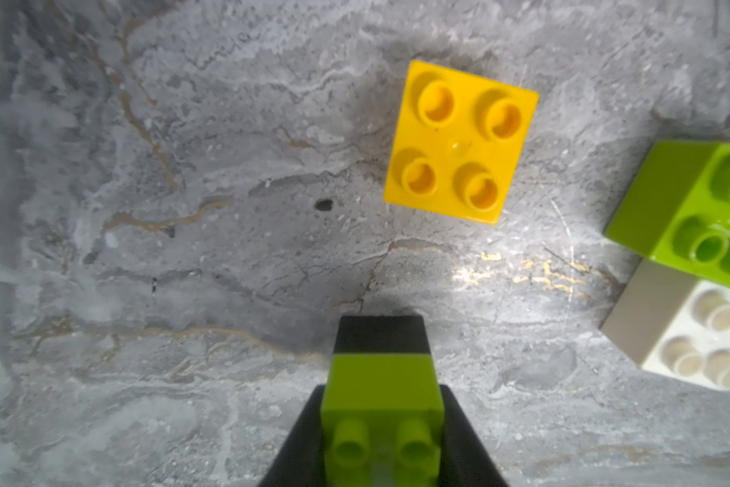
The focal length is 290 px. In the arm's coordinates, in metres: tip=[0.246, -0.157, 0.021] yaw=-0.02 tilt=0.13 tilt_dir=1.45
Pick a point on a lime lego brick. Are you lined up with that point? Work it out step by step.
Lime lego brick: pixel (383, 406)
Spot straight below the gripper: (385, 406)
Error right in the picture: about -0.001 m
Error up in the picture: about 0.020 m
Picture right, in the arm's axes = (cos(yaw), sin(yaw)) = (cos(-0.02), sin(-0.02)) = (1.000, -0.020)
Picture up, in the arm's axes = (-sin(yaw), cos(yaw)) = (0.020, 1.000)
Move = error right * picture right + error up * picture up = -0.001 * (1.000, -0.020) + 0.020 * (0.020, 1.000) = (-0.001, 0.020) m
Goal = tip + move = (0.246, -0.157) + (-0.001, 0.020) = (0.245, -0.137) m
Distance to move = sqrt((-0.001)^2 + 0.020^2) = 0.02002 m
Lined up (within 0.02 m)? 0.02002 >= 0.02, so no
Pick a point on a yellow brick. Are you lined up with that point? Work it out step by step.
Yellow brick: pixel (465, 118)
Spot straight below the gripper: (385, 406)
Error right in the picture: about 0.017 m
Error up in the picture: about 0.082 m
Picture right, in the arm's axes = (cos(yaw), sin(yaw)) = (cos(-0.02), sin(-0.02)) = (1.000, -0.020)
Picture up, in the arm's axes = (-sin(yaw), cos(yaw)) = (0.020, 1.000)
Move = error right * picture right + error up * picture up = 0.017 * (1.000, -0.020) + 0.082 * (0.020, 1.000) = (0.019, 0.082) m
Goal = tip + move = (0.246, -0.157) + (0.019, 0.082) = (0.265, -0.075) m
Distance to move = sqrt(0.019^2 + 0.082^2) = 0.084 m
Lined up (within 0.02 m)? 0.084 >= 0.02, so no
